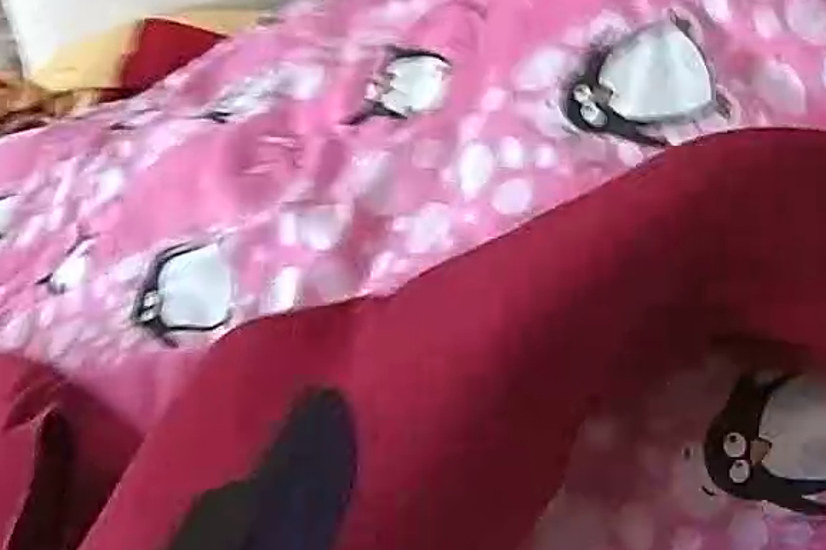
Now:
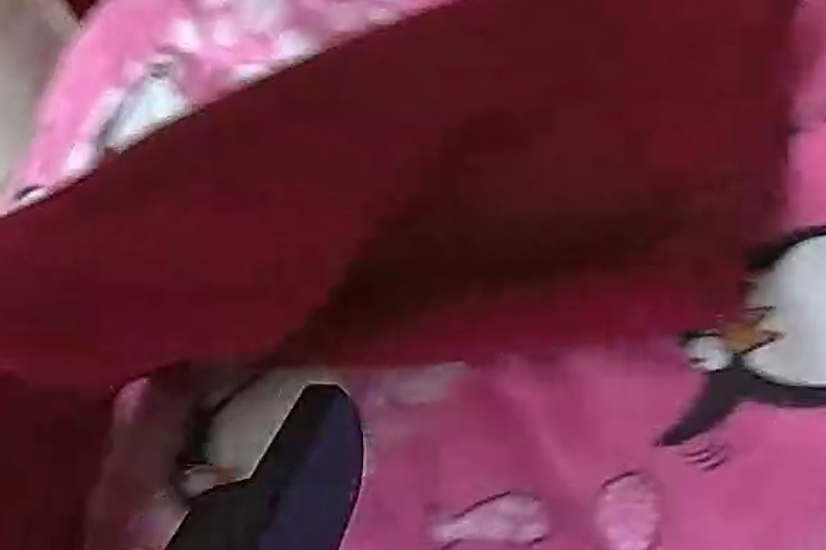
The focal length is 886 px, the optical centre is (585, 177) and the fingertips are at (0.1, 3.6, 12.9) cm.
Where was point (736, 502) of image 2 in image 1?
out of view
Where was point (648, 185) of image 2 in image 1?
out of view
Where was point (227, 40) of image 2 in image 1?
[767, 32]
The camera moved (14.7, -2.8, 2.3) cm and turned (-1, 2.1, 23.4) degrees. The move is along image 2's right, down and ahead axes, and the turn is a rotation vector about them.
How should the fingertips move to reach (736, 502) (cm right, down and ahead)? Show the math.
Match in image 1: out of view, so can't triangulate
Depth ≈ 14.3 cm
Right of the camera ≈ 2.6 cm
Down from the camera ≈ 5.6 cm
Offset = (right, down, depth) - fingertips = (2.6, 5.6, 14.3) - (0.1, 3.6, 12.9) = (2.5, 2.0, 1.4) cm
Would closing now pinch that exact spot? no
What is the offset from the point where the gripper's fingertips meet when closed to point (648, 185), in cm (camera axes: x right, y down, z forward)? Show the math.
Match in image 1: out of view, so can't triangulate
Depth ≈ 17.1 cm
Right of the camera = (x - centre x) * depth / focal length = (648 - 585) * 17.1 / 886 = 1.2 cm
Down from the camera = (y - centre y) * depth / focal length = (185 - 177) * 17.1 / 886 = 0.2 cm
Offset = (right, down, depth) - fingertips = (1.2, 0.2, 17.1) - (0.1, 3.6, 12.9) = (1.1, -3.4, 4.2) cm
Would closing now pinch that exact spot? no
